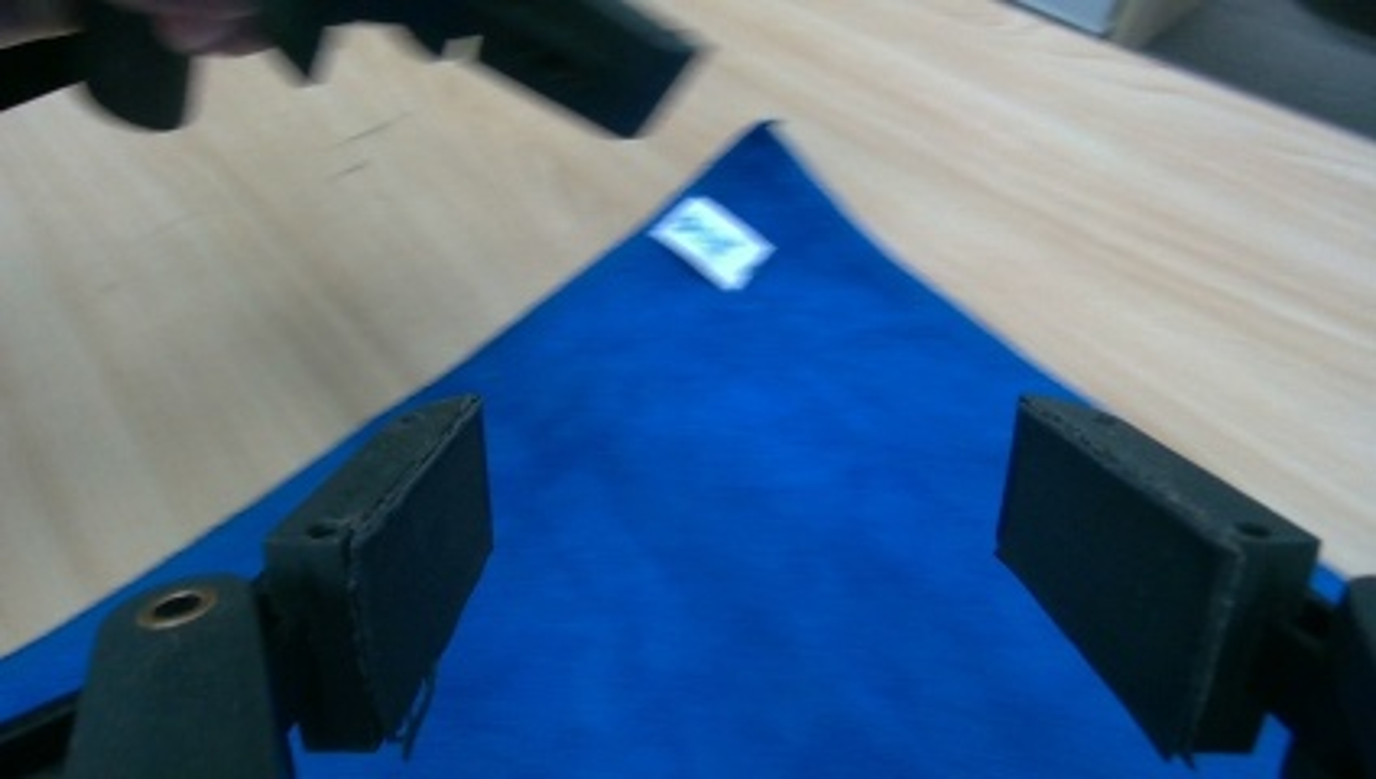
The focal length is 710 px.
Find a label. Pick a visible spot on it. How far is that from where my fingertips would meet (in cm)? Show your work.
Where the fingertips would meet: at (741, 443), depth ≈ 11.2 cm
Label: at (709, 241), depth ≈ 24.8 cm
Ahead = object depth − fingertip depth = 24.8 − 11.2 = 13.6 cm
Right of the fingertips ≈ -0.1 cm
Down from the fingertips ≈ -6.1 cm
Straight-line distance = √(ahead² + right² + down²) = √(13.6² + (-0.1)² + (-6.1)²) = 14.9 cm
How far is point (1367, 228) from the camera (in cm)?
25.2
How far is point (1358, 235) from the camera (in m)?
0.251
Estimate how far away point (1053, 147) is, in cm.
28.8
